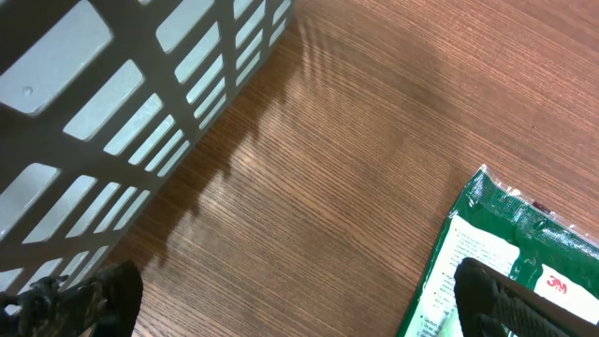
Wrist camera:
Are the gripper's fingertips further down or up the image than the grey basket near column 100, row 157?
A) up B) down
B
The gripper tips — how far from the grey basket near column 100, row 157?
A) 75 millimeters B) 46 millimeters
A
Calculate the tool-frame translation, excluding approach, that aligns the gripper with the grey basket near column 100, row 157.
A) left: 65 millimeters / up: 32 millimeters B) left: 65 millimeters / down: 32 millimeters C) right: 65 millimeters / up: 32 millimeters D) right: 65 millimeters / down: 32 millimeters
A
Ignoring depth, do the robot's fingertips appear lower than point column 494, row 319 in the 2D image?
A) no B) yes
A
